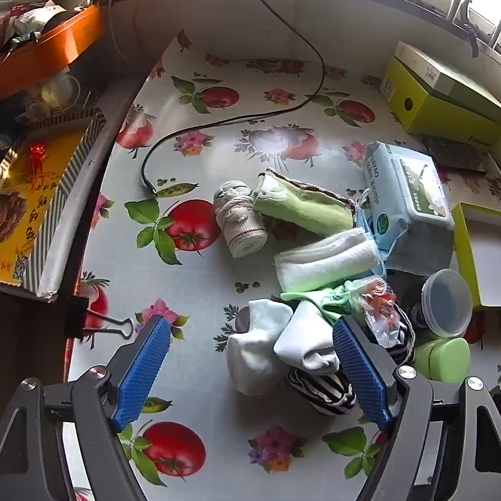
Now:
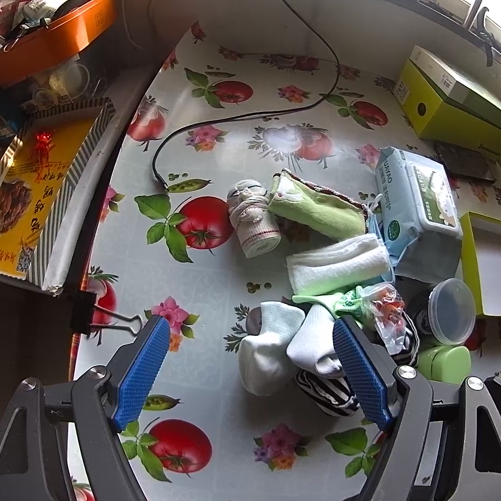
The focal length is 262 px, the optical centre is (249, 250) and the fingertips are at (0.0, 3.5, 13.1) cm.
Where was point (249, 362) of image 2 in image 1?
[237, 360]
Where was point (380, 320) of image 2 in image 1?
[371, 314]
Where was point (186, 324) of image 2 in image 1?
[176, 325]
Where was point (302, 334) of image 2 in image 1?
[289, 330]
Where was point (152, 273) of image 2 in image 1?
[142, 277]
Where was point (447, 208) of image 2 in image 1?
[436, 198]
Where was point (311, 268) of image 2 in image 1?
[299, 265]
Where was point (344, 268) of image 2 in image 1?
[332, 264]
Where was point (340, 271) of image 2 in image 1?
[328, 267]
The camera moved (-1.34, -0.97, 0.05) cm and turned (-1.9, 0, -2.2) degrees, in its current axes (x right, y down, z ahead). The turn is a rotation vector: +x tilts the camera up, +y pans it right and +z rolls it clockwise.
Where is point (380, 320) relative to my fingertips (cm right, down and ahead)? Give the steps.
In image 1: (371, 314)
Lens distortion: too large to triangulate
Depth by eye ≈ 20.8 cm
Right of the camera ≈ 11.8 cm
Down from the camera ≈ 6.3 cm
Offset = (right, down, depth) − fingertips = (11.8, 6.3, 20.8) − (0.0, 3.5, 13.1) = (11.8, 2.8, 7.7) cm
Is that point where the fingertips would close? no
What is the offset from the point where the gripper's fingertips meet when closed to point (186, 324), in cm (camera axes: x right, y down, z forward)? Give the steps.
In image 1: (176, 325)
Lens distortion: too large to triangulate
Depth by eye ≈ 25.8 cm
Right of the camera ≈ -6.5 cm
Down from the camera ≈ 7.6 cm
Offset = (right, down, depth) − fingertips = (-6.5, 7.6, 25.8) − (0.0, 3.5, 13.1) = (-6.5, 4.1, 12.7) cm
Is that point where the fingertips would close? no
